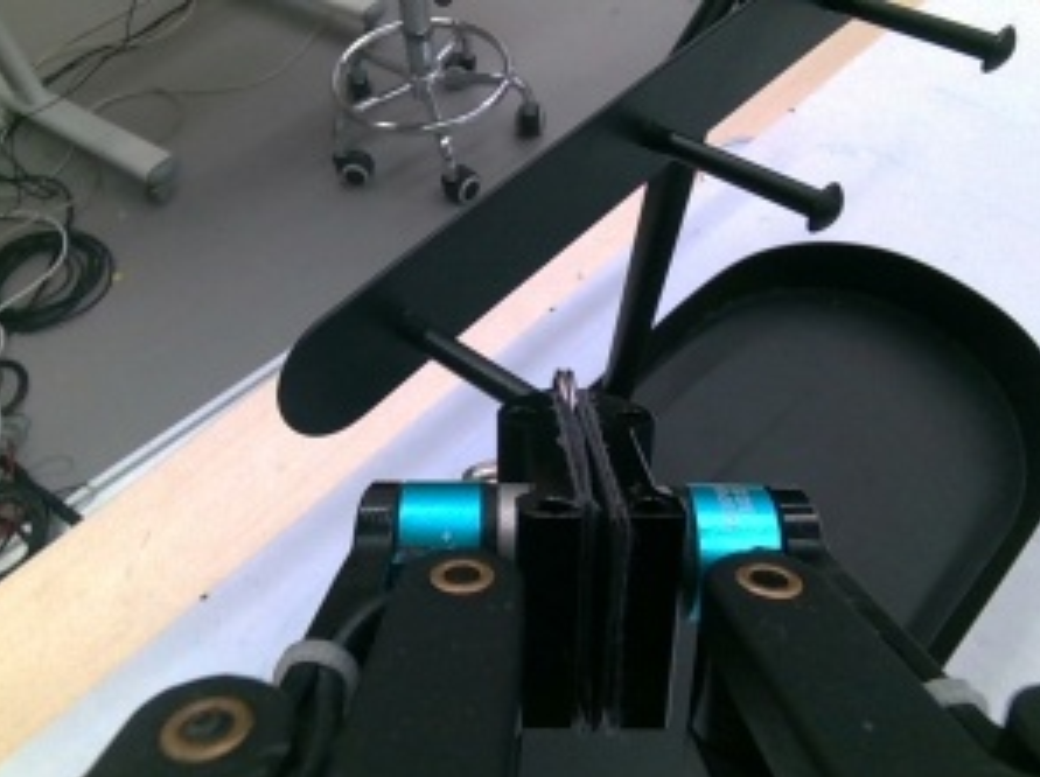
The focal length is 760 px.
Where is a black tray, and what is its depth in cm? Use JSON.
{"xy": [845, 383], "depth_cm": 33.3}
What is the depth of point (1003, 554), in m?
0.283
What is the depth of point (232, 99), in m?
1.584
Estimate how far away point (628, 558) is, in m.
0.081
